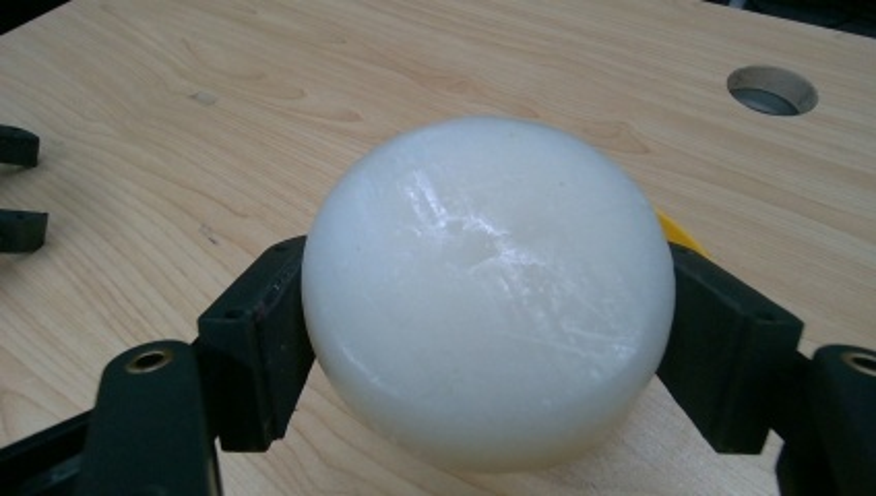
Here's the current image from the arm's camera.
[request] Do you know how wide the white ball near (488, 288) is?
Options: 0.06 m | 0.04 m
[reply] 0.06 m
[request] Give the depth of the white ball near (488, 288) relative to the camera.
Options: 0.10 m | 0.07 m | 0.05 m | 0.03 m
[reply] 0.07 m
